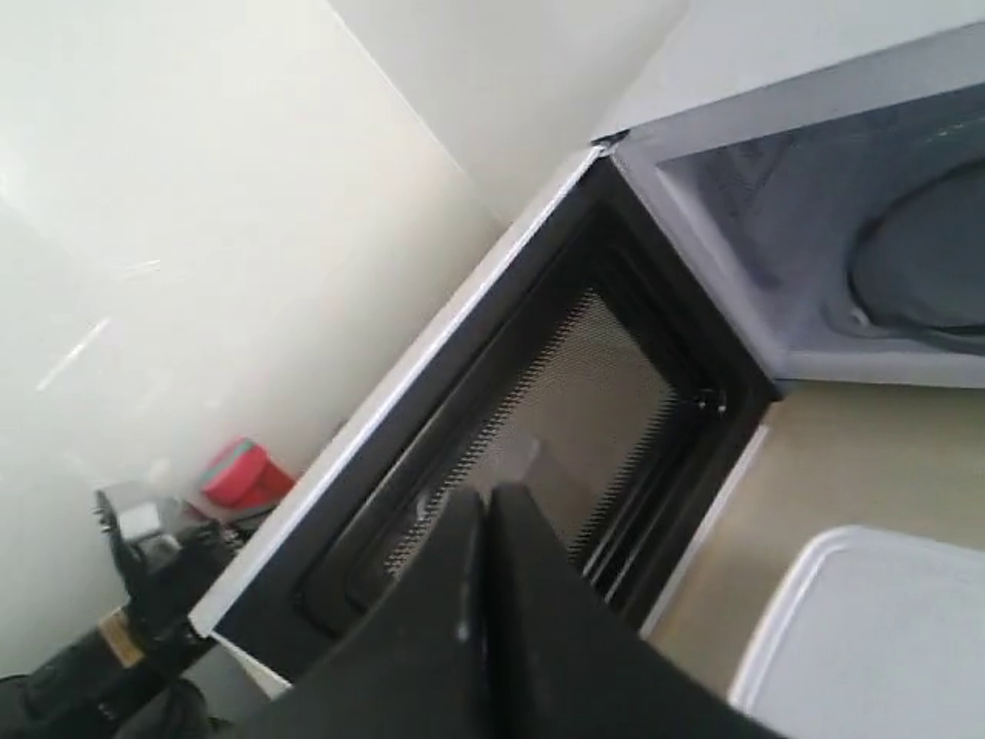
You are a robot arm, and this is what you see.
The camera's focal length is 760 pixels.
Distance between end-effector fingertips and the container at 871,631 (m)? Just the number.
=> 0.321
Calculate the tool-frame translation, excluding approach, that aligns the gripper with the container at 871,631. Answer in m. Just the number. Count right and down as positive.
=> 0.184, 0.185
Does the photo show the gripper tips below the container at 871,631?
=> no
